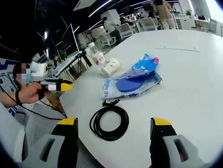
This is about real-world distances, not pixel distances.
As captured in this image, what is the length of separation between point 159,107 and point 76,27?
5.817 metres

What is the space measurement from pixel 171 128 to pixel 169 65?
0.941 ft

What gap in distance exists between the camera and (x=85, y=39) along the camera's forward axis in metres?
4.593

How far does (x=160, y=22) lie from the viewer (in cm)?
176.0

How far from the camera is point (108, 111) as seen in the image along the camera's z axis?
0.246m

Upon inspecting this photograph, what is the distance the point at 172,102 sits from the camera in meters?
0.167

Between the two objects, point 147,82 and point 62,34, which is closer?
point 147,82

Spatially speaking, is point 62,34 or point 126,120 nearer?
point 126,120

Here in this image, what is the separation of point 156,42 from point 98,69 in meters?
0.462

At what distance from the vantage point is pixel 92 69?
1.863 ft

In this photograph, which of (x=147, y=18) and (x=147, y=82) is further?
(x=147, y=18)

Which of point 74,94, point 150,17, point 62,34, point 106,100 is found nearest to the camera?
point 106,100

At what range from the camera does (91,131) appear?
8.43 inches

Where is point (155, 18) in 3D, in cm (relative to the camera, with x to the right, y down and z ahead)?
(139.4, -206.0, 168.6)

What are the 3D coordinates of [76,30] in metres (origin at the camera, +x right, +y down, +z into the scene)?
(-2.307, -3.438, 4.132)

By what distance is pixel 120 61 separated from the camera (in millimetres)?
468

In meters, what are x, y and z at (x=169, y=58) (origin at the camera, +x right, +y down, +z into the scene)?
(0.261, -0.113, 0.292)

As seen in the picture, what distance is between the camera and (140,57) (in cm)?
40.1

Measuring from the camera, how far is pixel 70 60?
506 millimetres

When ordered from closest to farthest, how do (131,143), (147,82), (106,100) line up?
1. (131,143)
2. (147,82)
3. (106,100)

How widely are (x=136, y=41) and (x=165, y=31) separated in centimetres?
37.3

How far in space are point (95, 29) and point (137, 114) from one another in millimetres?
5606

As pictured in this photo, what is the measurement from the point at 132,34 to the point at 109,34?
1.097m
